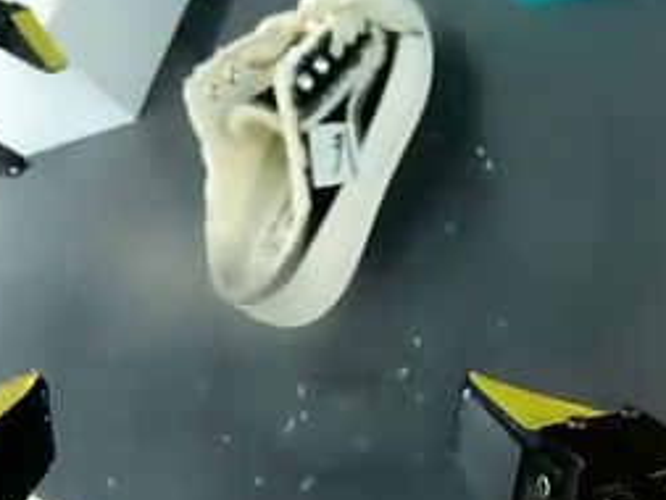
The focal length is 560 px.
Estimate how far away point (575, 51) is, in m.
0.30
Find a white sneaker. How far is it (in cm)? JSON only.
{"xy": [304, 109], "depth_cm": 29.5}
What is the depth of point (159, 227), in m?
0.45
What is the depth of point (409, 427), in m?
0.25
